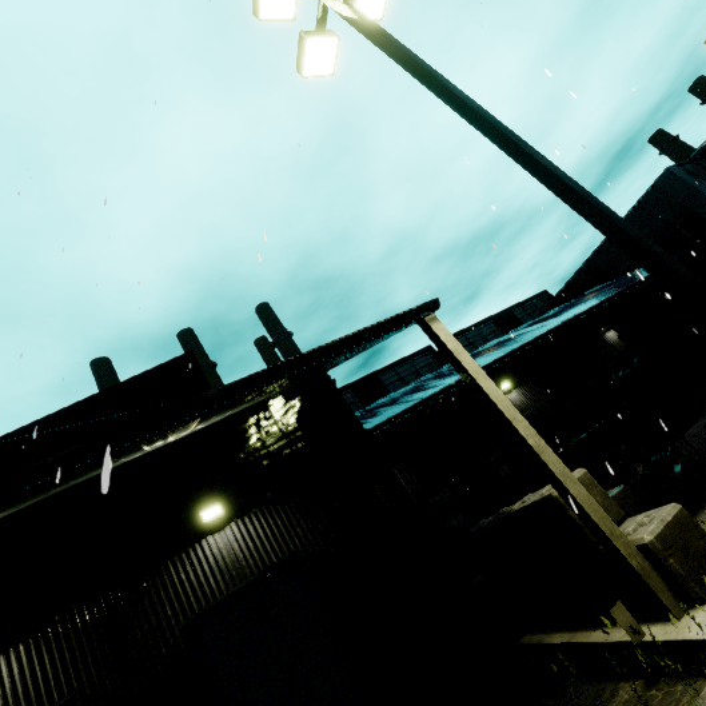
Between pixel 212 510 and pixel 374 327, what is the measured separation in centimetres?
673

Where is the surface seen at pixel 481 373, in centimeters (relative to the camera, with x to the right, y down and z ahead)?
(217, 34, 727)

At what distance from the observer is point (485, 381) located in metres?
7.19

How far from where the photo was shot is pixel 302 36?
23.4ft

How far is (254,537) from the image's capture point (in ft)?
34.9

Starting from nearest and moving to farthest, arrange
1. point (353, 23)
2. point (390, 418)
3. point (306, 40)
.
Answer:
point (353, 23), point (306, 40), point (390, 418)

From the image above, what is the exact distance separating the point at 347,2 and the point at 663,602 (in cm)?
972

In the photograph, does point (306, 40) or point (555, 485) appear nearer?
point (555, 485)

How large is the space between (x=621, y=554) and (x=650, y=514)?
3.38 ft

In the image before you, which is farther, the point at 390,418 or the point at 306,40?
the point at 390,418

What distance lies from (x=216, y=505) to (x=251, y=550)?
4.57 ft

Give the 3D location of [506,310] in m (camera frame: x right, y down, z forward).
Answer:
(10.88, -3.04, 30.34)

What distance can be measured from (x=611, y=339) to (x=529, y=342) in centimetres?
1384

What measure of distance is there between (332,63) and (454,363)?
589 cm

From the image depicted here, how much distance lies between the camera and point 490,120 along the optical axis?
518 centimetres

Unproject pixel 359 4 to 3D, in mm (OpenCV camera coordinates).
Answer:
(107, -5926, 7164)

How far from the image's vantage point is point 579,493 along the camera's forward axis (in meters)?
6.37

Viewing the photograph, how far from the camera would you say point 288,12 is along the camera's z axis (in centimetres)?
665

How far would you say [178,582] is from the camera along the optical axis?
9.79 metres

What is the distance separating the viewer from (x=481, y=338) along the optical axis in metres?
28.5

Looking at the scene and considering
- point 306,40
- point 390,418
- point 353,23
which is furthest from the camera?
point 390,418

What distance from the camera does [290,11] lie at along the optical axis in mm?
6647

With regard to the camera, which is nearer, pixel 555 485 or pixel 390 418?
pixel 555 485
